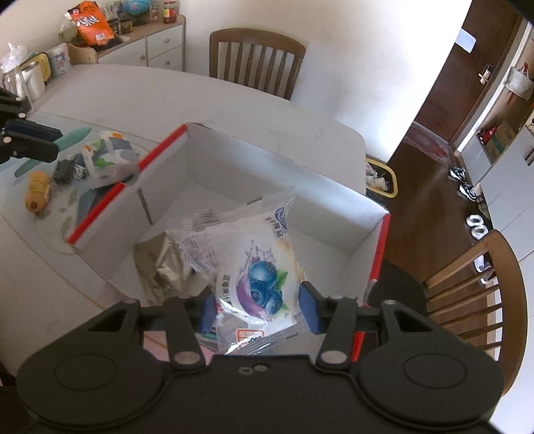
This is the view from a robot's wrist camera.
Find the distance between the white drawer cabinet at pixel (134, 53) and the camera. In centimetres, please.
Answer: 79.2 cm
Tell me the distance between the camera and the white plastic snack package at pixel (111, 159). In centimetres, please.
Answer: 32.6 cm
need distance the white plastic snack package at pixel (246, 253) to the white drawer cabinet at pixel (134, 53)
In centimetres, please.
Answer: 116.9 cm
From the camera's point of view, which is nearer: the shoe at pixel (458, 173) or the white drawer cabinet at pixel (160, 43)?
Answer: The white drawer cabinet
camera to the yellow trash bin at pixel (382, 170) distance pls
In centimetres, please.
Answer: 125.0 cm
